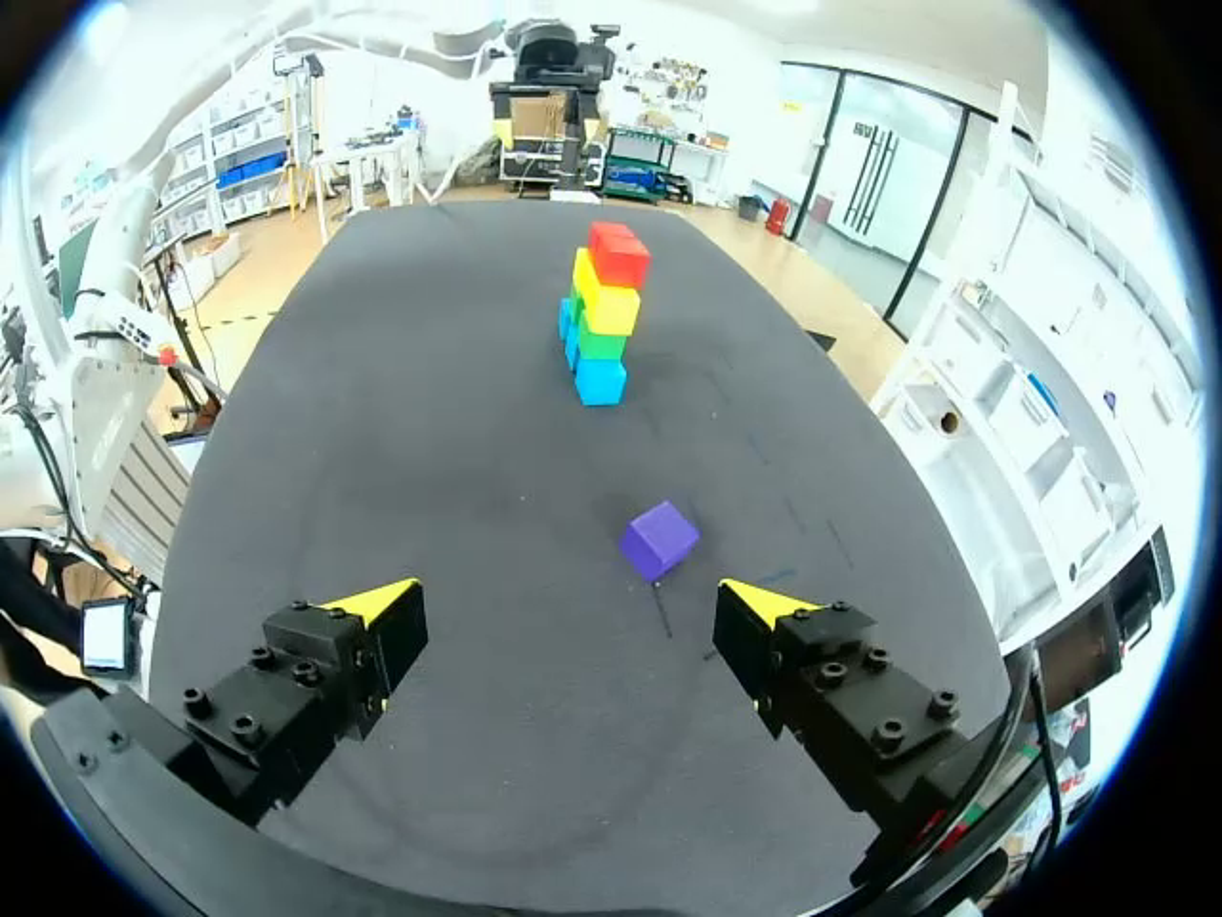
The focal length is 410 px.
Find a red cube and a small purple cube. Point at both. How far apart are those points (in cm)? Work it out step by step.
Red cube: at (617, 253), depth ≈ 25.1 cm
Small purple cube: at (659, 535), depth ≈ 21.1 cm
Gap across the image ≈ 18.0 cm
Depth gap = 25.1 - 21.1 = 4.0 cm
Straight-line distance = √(gap across the image² + depth gap²) = √(18.0² + 4.0²) = 18.4 cm
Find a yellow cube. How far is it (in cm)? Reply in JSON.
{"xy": [613, 306], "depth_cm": 26.8}
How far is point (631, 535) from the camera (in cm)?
21.8
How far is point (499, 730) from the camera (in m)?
0.156
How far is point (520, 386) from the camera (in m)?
0.319
